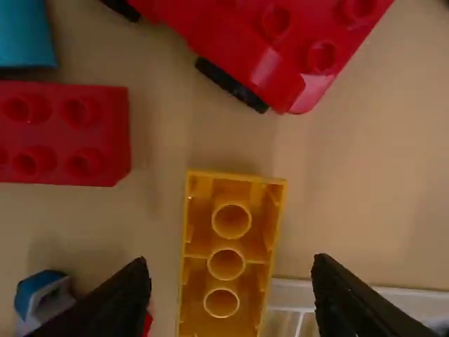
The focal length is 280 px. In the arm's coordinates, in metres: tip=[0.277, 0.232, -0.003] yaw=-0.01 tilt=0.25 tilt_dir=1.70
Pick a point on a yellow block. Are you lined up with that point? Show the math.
Yellow block: at (226, 263)
Spot straight below the gripper: (232, 268)
Error right in the picture ≈ -0.002 m
Error up in the picture ≈ 0.000 m
Picture right, in the arm's axes = (cos(yaw), sin(yaw)) = (cos(-0.01), sin(-0.01)) = (1.000, -0.010)
Picture up, in the arm's axes = (-sin(yaw), cos(yaw)) = (0.010, 1.000)
Move = error right * picture right + error up * picture up = -0.002 * (1.000, -0.010) + 0.000 * (0.010, 1.000) = (-0.002, 0.000) m
Target = tip + move = (0.277, 0.232) + (-0.002, 0.000) = (0.275, 0.232) m
Length of the move = sqrt((-0.002)^2 + 0.000^2) = 0.002 m
Lined up (within 0.02 m)? 0.002 < 0.02, so yes
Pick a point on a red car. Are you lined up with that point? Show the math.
Red car: at (280, 53)
Spot straight below the gripper: (232, 268)
Error right in the picture ≈ 0.014 m
Error up in the picture ≈ 0.070 m
Picture right, in the arm's axes = (cos(yaw), sin(yaw)) = (cos(-0.01), sin(-0.01)) = (1.000, -0.010)
Picture up, in the arm's axes = (-sin(yaw), cos(yaw)) = (0.010, 1.000)
Move = error right * picture right + error up * picture up = 0.014 * (1.000, -0.010) + 0.070 * (0.010, 1.000) = (0.015, 0.070) m
Target = tip + move = (0.277, 0.232) + (0.015, 0.070) = (0.292, 0.302) m
Length of the move = sqrt(0.015^2 + 0.070^2) = 0.072 m
Lined up (within 0.02 m)? 0.072 >= 0.02, so no
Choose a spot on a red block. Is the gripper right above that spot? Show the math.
Red block: at (66, 134)
Spot straight below the gripper: (232, 268)
Error right in the picture ≈ -0.052 m
Error up in the picture ≈ 0.047 m
Picture right, in the arm's axes = (cos(yaw), sin(yaw)) = (cos(-0.01), sin(-0.01)) = (1.000, -0.010)
Picture up, in the arm's axes = (-sin(yaw), cos(yaw)) = (0.010, 1.000)
Move = error right * picture right + error up * picture up = -0.052 * (1.000, -0.010) + 0.047 * (0.010, 1.000) = (-0.052, 0.048) m
Target = tip + move = (0.277, 0.232) + (-0.052, 0.048) = (0.225, 0.280) m
Length of the move = sqrt((-0.052)^2 + 0.048^2) = 0.071 m
Lined up (within 0.02 m)? 0.071 >= 0.02, so no
